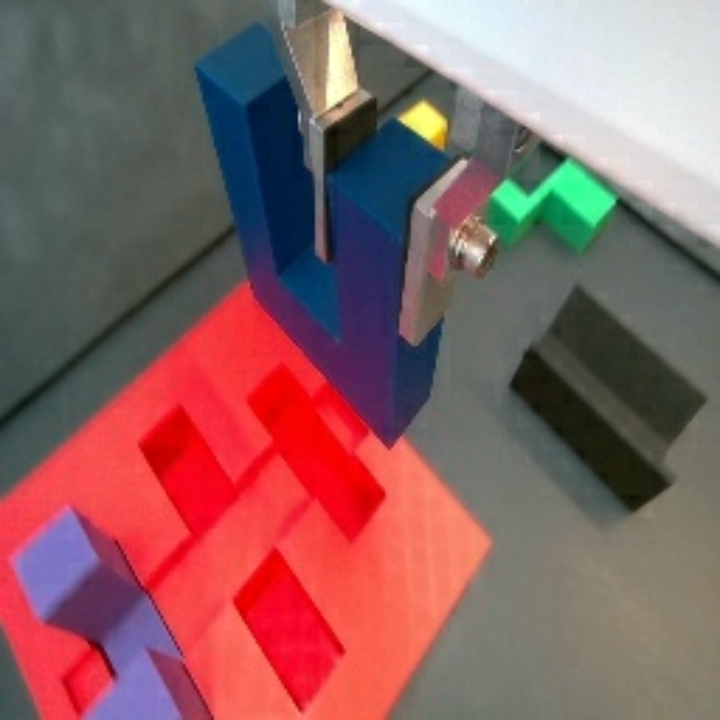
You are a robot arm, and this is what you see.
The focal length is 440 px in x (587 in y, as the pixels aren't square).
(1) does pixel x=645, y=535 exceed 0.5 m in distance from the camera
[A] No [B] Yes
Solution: A
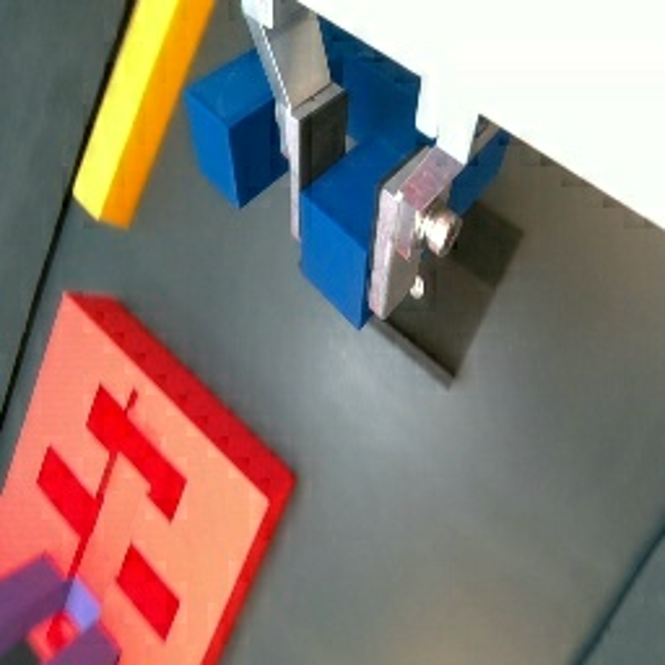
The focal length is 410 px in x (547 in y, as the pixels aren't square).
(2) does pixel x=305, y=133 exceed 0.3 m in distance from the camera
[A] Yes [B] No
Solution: B
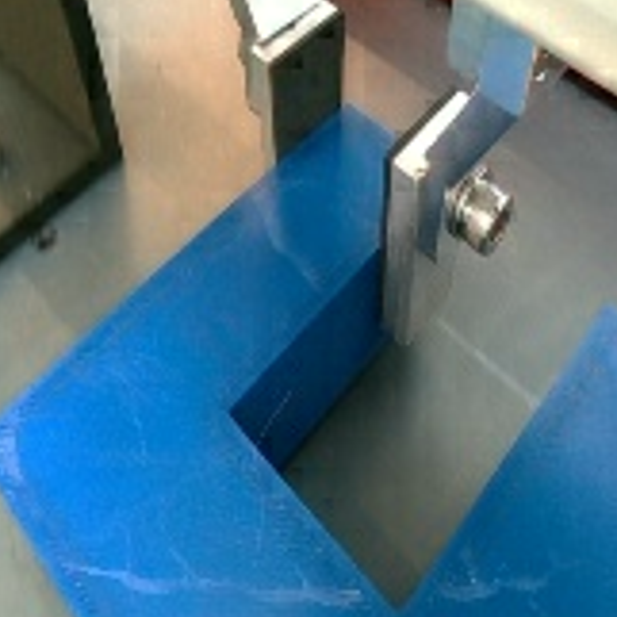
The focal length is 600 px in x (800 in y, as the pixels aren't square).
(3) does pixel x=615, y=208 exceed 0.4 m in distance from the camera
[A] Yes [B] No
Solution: B
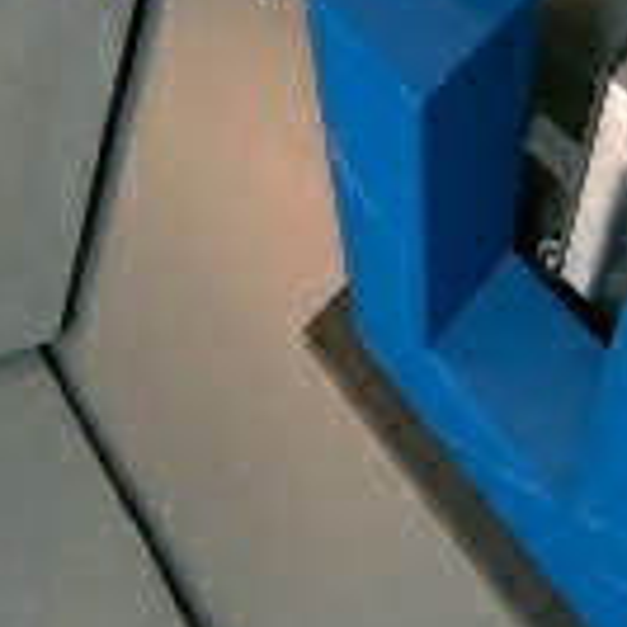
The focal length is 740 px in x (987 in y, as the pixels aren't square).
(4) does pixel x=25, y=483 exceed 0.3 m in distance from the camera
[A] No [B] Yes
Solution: B
